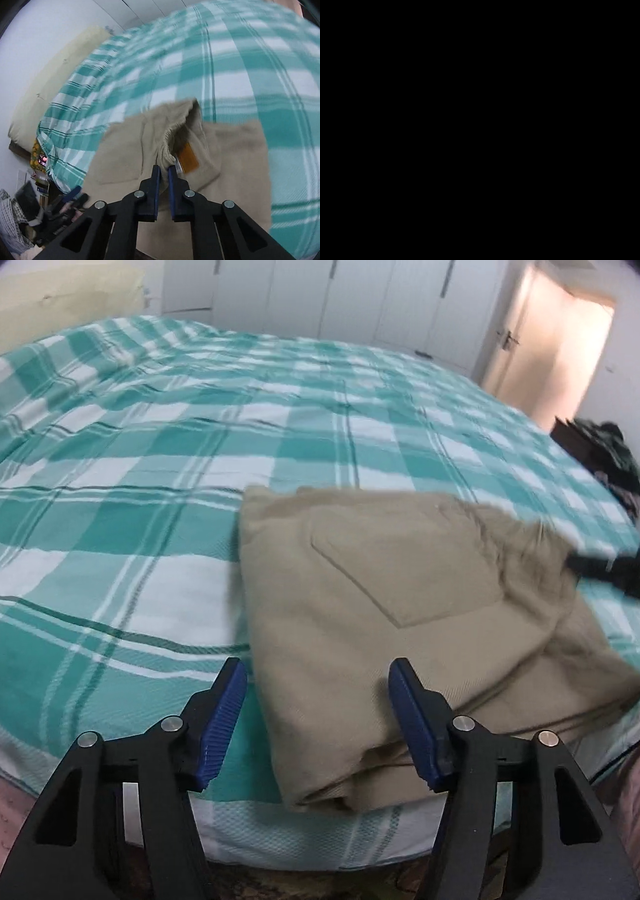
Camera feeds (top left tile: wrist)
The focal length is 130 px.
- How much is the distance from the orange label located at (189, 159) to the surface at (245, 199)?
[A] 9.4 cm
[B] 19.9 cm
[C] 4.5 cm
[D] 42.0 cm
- [A]
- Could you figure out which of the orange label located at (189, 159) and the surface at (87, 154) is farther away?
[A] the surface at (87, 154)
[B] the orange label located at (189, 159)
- [A]
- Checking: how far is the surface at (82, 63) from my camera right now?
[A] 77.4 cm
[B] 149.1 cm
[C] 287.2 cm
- [A]
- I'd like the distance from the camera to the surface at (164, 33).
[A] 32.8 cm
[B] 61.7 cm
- [B]
